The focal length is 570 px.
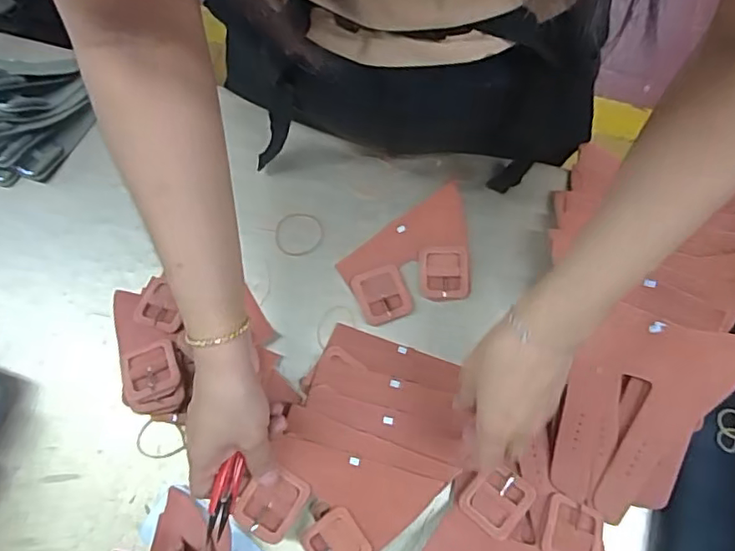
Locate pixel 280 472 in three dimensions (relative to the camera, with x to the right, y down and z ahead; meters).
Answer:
(-0.069, 0.157, 0.452)

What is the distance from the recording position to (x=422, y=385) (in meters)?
0.495

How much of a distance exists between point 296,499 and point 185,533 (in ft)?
0.326

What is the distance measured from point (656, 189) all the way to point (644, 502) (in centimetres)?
28.3

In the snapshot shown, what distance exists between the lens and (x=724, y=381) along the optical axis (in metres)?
0.459

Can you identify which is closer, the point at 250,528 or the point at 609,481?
the point at 250,528

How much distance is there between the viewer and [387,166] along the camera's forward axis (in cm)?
57.9

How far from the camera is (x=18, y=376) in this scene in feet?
1.707

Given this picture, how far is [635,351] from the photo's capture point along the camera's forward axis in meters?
0.492

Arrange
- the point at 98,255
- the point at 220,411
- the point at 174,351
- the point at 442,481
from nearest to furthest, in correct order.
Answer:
the point at 220,411 → the point at 442,481 → the point at 174,351 → the point at 98,255

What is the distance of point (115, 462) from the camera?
49.3cm

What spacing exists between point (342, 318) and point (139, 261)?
20.4 cm

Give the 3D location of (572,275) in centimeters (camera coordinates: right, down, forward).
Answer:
(12.6, 0.0, 35.1)

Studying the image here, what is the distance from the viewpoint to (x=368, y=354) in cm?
51.6

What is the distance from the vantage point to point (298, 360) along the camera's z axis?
1.712ft

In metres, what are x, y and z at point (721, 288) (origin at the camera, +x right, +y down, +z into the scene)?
(0.296, 0.011, 0.477)

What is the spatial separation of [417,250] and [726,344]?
10.65 inches

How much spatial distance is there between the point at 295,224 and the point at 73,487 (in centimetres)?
30.4

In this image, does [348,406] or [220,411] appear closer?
[220,411]

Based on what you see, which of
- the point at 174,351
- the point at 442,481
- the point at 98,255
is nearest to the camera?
the point at 442,481

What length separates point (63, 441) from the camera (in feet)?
1.634

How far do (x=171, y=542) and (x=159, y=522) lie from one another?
0.021 metres
